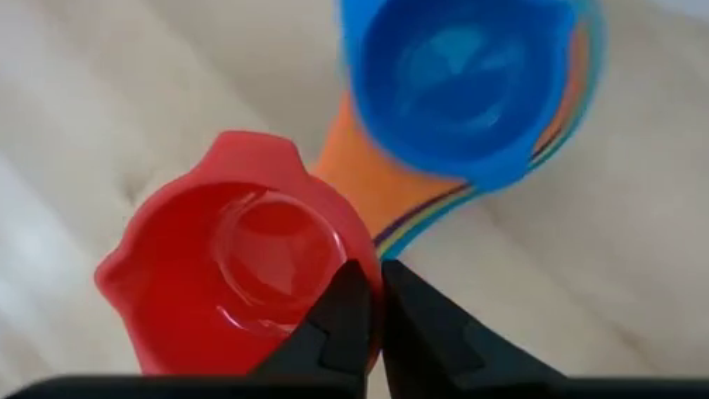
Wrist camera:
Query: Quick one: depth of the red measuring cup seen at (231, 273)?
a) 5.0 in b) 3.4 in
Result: a)
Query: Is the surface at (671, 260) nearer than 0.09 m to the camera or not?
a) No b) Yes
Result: a)
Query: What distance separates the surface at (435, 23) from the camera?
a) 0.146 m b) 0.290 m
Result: a)
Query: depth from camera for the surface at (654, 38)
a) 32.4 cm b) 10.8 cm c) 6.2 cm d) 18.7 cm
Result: d)
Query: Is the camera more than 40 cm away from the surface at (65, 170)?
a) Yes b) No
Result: b)
